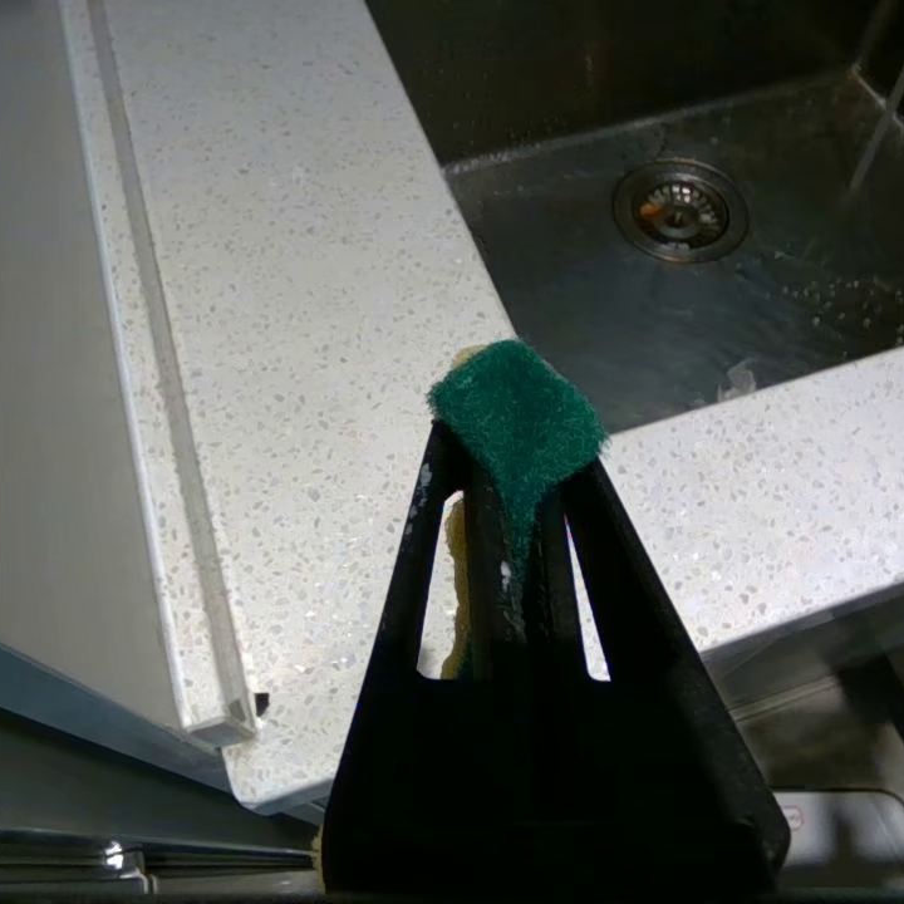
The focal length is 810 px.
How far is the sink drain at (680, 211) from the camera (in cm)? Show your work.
True size ≈ 11.7 cm
Edge pixels: (614, 211), (745, 211)
Apparent size = 745 − 614 = 131 px
Depth = focal length × true size / apparent size = 810 × 11.7 / 131 = 72.3 cm
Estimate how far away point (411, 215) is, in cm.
40.9
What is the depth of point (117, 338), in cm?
30.3
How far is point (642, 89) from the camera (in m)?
0.736
